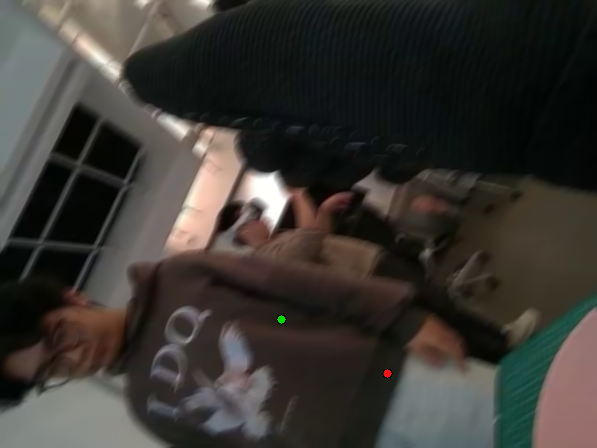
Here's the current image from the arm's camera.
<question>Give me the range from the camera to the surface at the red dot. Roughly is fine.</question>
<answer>63 centimeters</answer>
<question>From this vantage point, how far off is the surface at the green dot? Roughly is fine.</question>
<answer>68 centimeters</answer>
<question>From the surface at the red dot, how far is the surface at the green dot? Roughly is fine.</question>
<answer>20 centimeters</answer>
